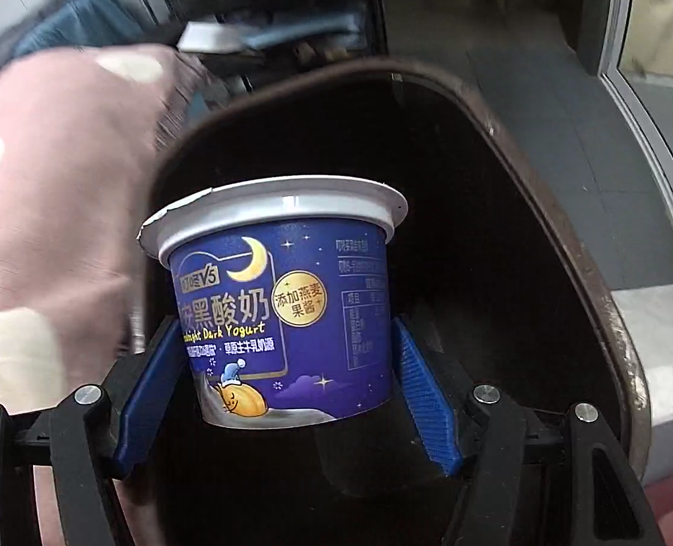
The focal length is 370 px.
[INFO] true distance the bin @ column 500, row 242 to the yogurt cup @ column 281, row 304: 16 cm
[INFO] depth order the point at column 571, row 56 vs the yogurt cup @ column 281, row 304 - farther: the point at column 571, row 56
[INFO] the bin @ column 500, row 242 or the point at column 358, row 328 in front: the point at column 358, row 328
